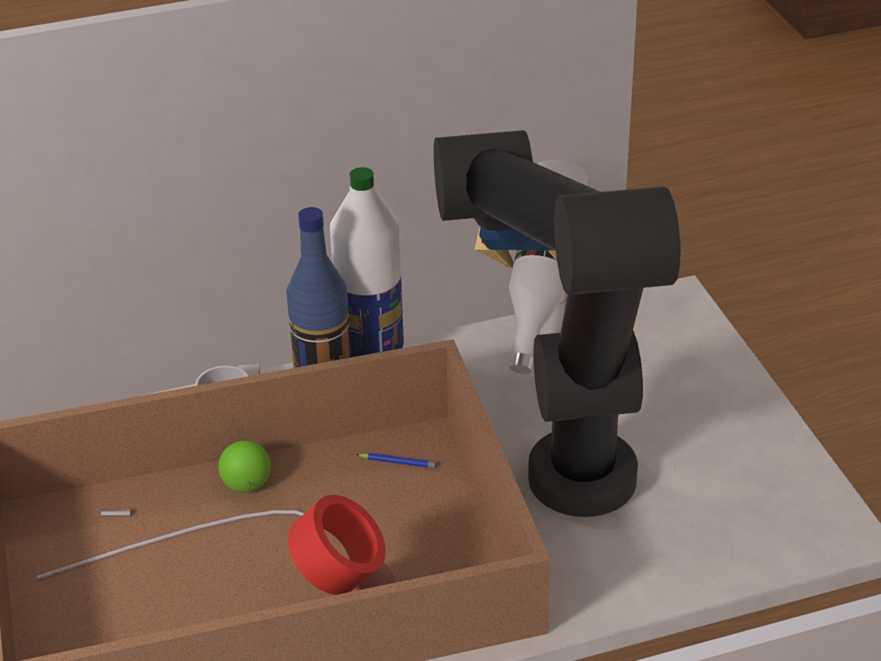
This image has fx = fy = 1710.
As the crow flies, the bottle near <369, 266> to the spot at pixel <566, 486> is 0.37m.
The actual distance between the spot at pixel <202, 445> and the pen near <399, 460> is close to 0.25m.
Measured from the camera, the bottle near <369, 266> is 2.16m away.
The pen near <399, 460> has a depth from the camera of 2.15m.
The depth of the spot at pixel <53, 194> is 2.37m.
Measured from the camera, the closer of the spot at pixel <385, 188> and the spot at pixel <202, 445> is the spot at pixel <202, 445>.
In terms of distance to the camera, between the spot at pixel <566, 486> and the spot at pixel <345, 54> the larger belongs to the spot at pixel <345, 54>.
